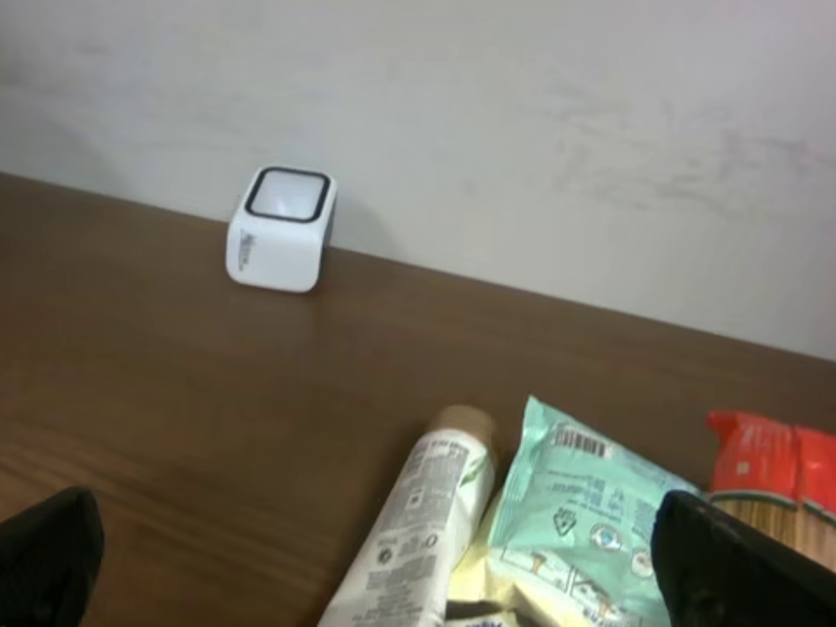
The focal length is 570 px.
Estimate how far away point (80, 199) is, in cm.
70.5
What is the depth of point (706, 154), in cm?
51.9
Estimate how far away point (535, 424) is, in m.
0.293
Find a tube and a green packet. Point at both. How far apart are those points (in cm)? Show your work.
Tube: at (389, 594), depth ≈ 24.0 cm
Green packet: at (586, 490), depth ≈ 25.2 cm
Difference across the image ≈ 9.7 cm
Depth difference = 25.2 - 24.0 = 1.2 cm
Straight-line distance = √(difference across the image² + depth difference²) = √(9.7² + 1.2²) = 9.8 cm
